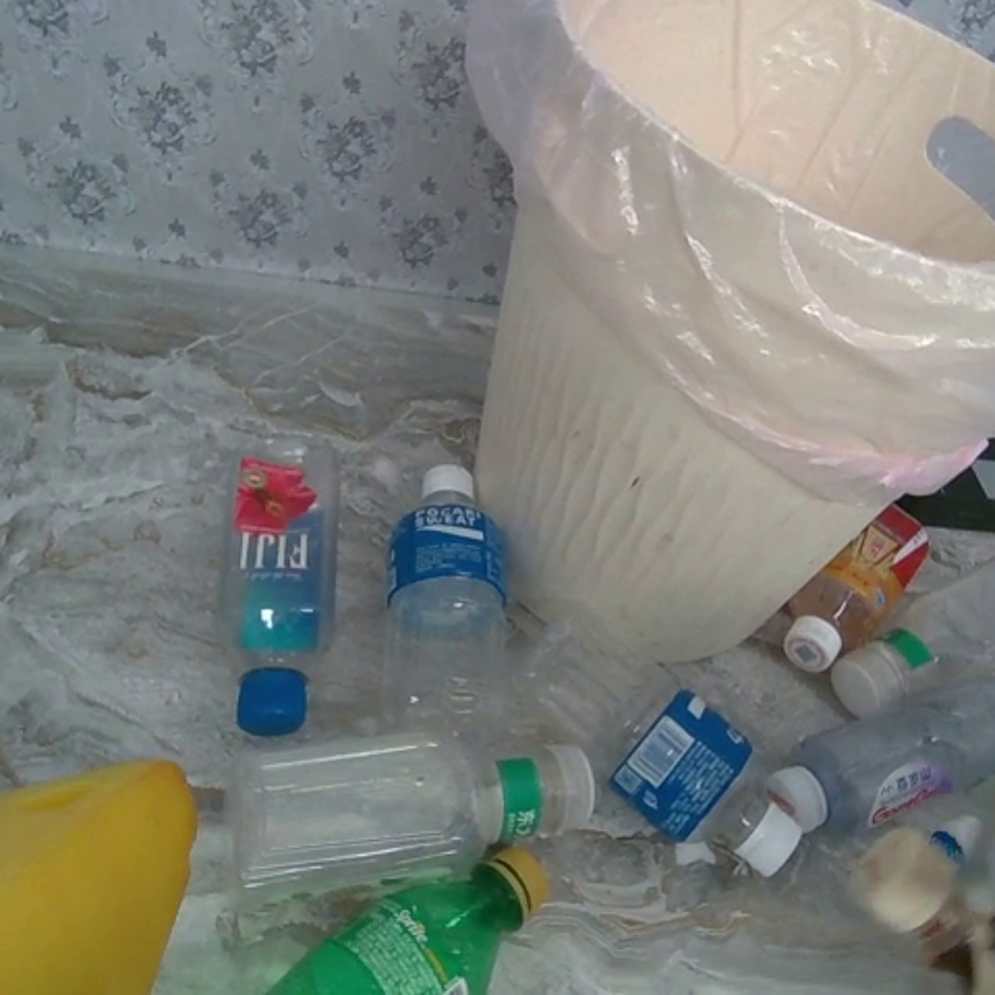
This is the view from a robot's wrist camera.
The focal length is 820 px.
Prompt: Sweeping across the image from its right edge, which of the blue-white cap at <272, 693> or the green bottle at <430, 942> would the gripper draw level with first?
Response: the green bottle

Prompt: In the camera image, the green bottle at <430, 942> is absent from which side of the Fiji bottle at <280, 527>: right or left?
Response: left

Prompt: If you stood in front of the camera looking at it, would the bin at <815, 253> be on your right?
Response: no

